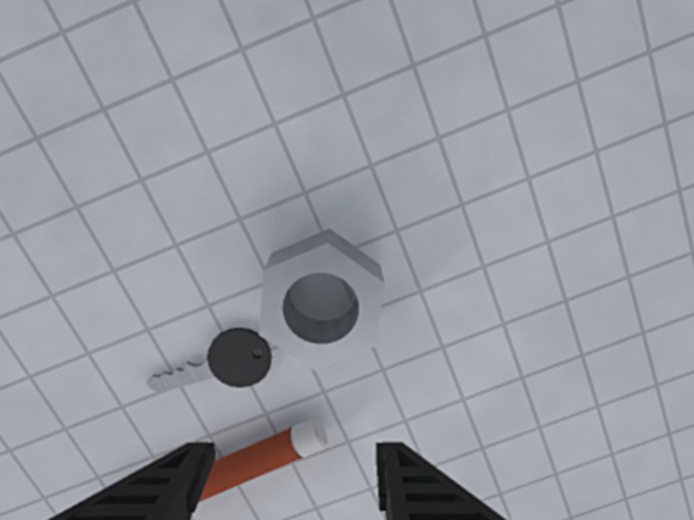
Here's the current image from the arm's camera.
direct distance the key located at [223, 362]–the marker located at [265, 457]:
39 mm
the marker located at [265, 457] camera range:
208 mm
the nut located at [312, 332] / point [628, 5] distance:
146 mm
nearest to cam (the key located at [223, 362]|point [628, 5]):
Point [628, 5]
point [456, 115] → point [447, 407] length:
109 mm
